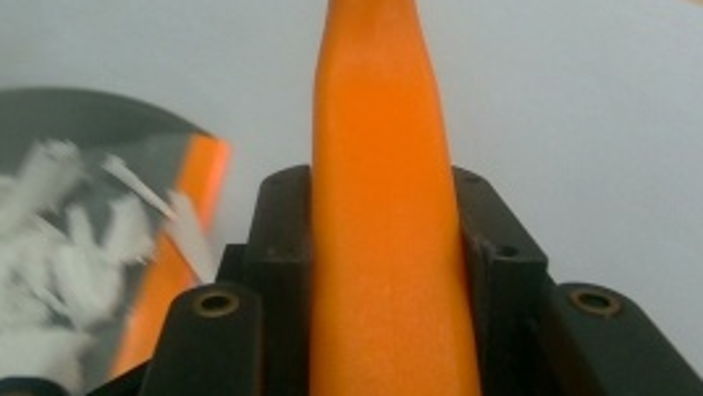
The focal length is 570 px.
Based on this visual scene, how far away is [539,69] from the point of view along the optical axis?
0.286 meters

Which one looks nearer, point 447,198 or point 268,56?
point 447,198

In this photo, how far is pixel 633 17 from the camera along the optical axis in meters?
0.309

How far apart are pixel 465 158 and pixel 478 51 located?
0.074 m

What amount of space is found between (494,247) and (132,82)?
0.840ft

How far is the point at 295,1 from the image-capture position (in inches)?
12.78

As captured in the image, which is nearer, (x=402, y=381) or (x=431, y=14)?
(x=402, y=381)

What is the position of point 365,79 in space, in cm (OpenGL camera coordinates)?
(0.3, 2.2, -10.6)

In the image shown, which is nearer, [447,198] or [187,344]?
[187,344]

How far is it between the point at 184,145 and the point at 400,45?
0.154 meters

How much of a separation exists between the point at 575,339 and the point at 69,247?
0.675 ft

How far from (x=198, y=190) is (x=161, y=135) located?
32 millimetres

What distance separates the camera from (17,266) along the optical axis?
0.217 m

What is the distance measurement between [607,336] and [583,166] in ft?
0.650

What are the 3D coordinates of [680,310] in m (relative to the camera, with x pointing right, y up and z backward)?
(0.117, -0.040, -0.210)

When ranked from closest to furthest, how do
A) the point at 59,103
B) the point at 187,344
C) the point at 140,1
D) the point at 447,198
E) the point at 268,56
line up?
1. the point at 187,344
2. the point at 447,198
3. the point at 59,103
4. the point at 268,56
5. the point at 140,1

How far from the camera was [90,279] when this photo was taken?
0.212 meters

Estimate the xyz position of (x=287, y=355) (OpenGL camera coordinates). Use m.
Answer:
(-0.009, -0.022, -0.078)

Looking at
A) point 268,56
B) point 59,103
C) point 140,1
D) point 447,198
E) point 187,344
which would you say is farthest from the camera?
point 140,1

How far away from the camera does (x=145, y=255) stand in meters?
0.220

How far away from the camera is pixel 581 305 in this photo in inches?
2.82

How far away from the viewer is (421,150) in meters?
0.093

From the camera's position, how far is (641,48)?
29.3cm
